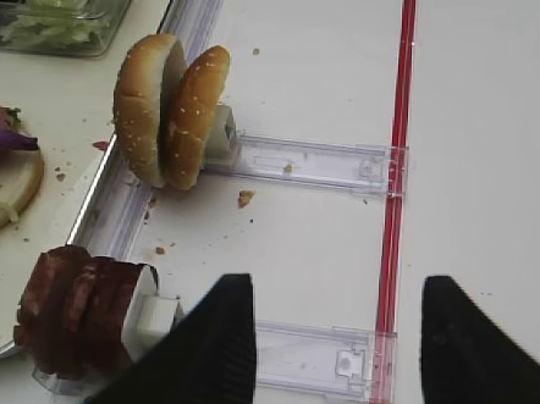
forward gap from the jaw tips along the gripper's axis to the red rod	21.0 centimeters
the pale bottom bun at (11,182) ahead of fingertips along the approach axis	24.2 centimeters
the pale bottom bun at (11,182) horizontal side vs hand	left
gripper lateral delta to the red rod	right: 3.2 centimeters
